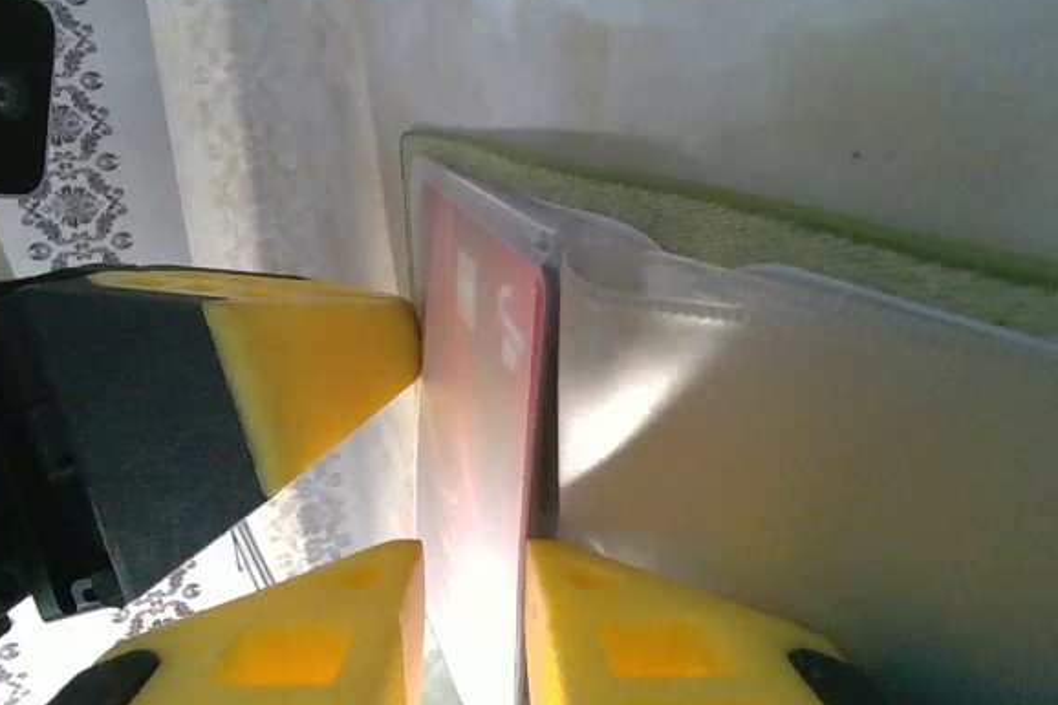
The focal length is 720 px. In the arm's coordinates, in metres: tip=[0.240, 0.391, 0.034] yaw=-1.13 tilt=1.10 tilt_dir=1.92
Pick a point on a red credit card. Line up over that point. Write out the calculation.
Red credit card: at (485, 295)
Where the gripper would land: (550, 549)
Gap right in the picture ≈ -0.018 m
Gap up in the picture ≈ 0.032 m
Picture right, in the arm's axes = (cos(yaw), sin(yaw)) = (cos(-1.13), sin(-1.13)) = (0.427, -0.904)
Picture up, in the arm's axes = (-sin(yaw), cos(yaw)) = (0.904, 0.427)
Move = gap right × picture right + gap up × picture up = -0.018 × (0.427, -0.904) + 0.032 × (0.904, 0.427) = (0.021, 0.030) m
Target = tip + move = (0.240, 0.391) + (0.021, 0.030) = (0.261, 0.421) m
Distance to move = √(0.021² + 0.030²) = 0.037 m
Lined up already (within 0.02 m)? 0.037 ≥ 0.02, so no
